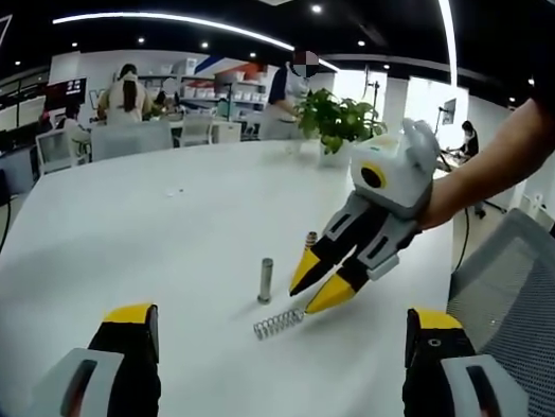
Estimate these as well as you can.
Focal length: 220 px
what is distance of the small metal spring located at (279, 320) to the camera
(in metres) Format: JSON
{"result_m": 0.22}
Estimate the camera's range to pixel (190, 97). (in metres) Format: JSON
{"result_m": 4.38}
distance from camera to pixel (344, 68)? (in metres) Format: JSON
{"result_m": 4.92}
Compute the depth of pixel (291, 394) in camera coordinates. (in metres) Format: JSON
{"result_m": 0.14}
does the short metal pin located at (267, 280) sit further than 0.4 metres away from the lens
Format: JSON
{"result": false}
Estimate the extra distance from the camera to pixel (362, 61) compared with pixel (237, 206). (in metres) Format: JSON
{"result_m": 4.06}
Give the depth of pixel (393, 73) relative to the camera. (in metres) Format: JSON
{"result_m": 4.21}
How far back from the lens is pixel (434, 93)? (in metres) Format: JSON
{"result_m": 3.69}
